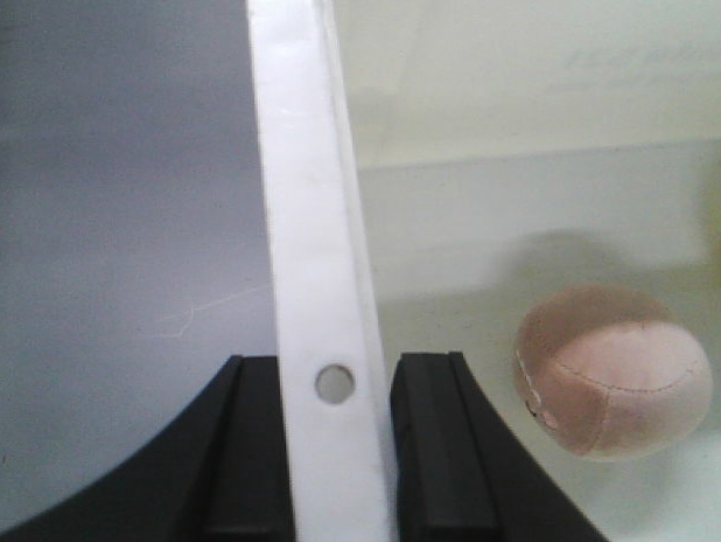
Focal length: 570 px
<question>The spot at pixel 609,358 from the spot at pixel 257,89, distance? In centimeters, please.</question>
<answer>20.8</answer>
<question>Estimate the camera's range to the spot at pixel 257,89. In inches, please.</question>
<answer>4.2</answer>
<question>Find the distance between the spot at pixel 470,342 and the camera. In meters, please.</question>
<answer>0.319</answer>
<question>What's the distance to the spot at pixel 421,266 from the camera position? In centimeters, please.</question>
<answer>33.5</answer>
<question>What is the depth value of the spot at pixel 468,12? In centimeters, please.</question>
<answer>21.6</answer>
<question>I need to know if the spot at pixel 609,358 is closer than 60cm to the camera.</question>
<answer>yes</answer>
